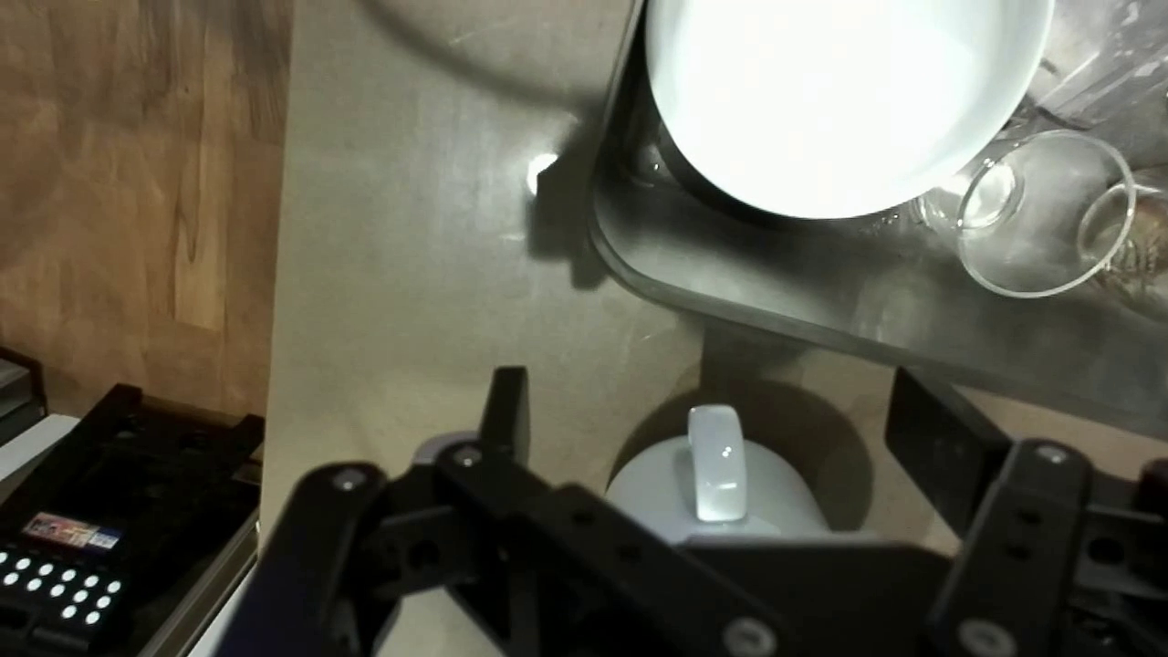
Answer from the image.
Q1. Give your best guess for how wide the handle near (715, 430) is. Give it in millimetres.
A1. Close to 13 millimetres.

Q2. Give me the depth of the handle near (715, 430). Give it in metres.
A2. I'd estimate 0.179 metres.

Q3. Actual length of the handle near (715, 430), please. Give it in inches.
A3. It's about 1.2 inches long.

